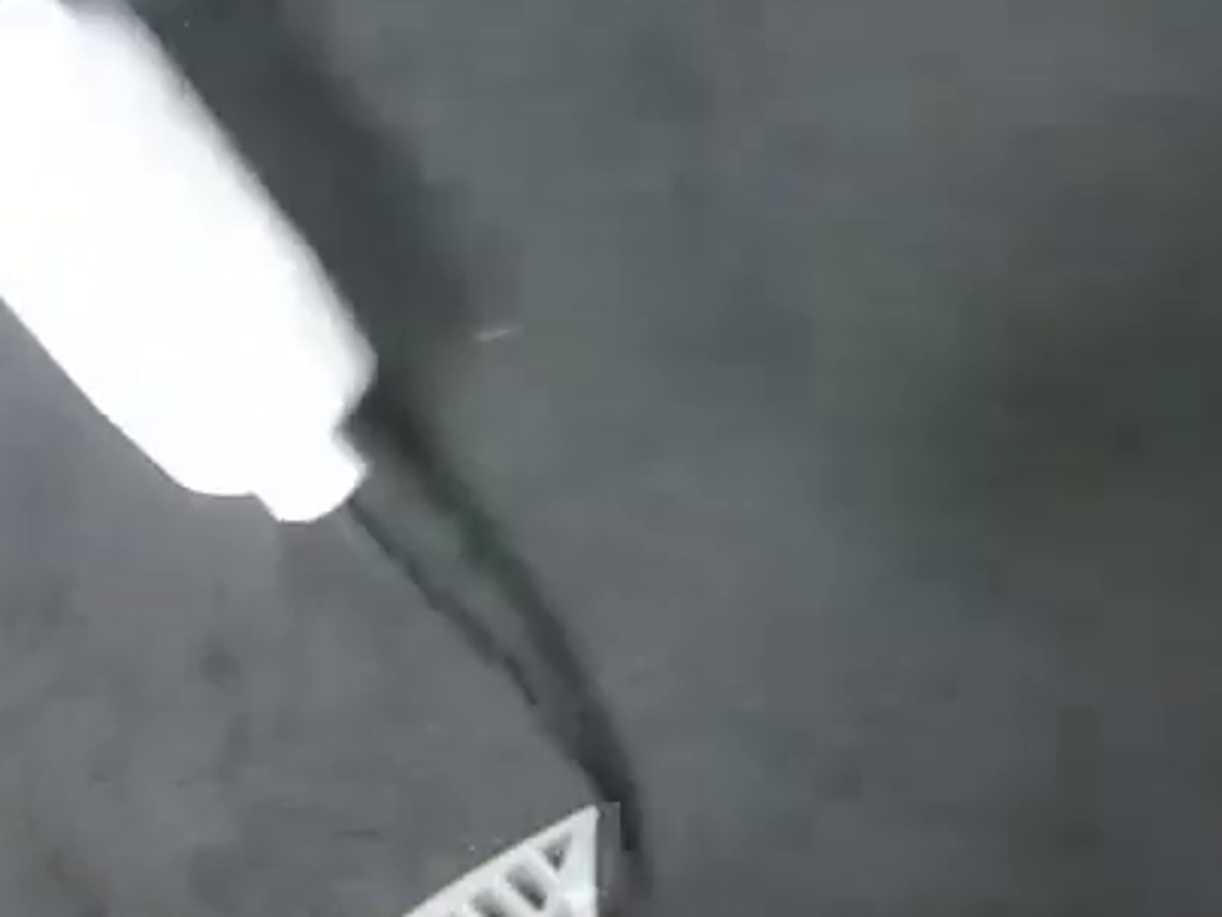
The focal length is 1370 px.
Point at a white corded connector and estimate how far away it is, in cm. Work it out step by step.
Pixel: (46, 134)
Edges: (50, 351), (255, 176)
Apparent size = sqrt((255 - 50)**2 + (351 - 176)**2) = 270 px
Real size ~ 2.9 cm
Depth = focal length * real size / apparent size = 1370 * 2.9 / 270 = 14.7 cm
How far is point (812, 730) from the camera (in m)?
0.193
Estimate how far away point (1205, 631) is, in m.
0.188
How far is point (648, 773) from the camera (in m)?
0.195
